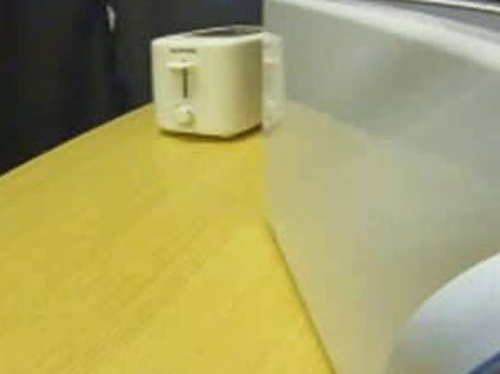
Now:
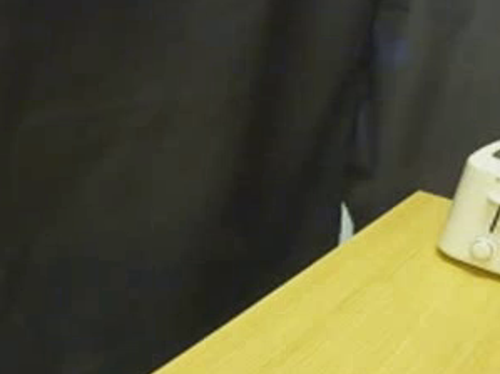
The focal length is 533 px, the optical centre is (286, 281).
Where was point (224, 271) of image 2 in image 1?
out of view
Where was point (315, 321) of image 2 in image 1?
[9, 207]
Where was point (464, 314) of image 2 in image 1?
[154, 183]
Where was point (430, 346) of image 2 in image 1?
[105, 209]
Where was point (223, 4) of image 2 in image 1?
out of view
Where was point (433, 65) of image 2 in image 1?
out of view
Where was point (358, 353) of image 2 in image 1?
[34, 223]
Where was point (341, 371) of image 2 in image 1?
[12, 237]
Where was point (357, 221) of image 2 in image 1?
hidden
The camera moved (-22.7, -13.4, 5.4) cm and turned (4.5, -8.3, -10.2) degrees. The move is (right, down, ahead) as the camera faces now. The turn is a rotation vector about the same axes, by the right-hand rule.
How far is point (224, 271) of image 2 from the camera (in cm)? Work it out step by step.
Same point in image 1: out of view, so can't triangulate
Depth by eye ≈ 71.2 cm
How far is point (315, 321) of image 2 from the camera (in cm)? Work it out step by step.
Same point in image 1: (9, 207)
Lens distortion: too large to triangulate
Depth by eye ≈ 49.6 cm
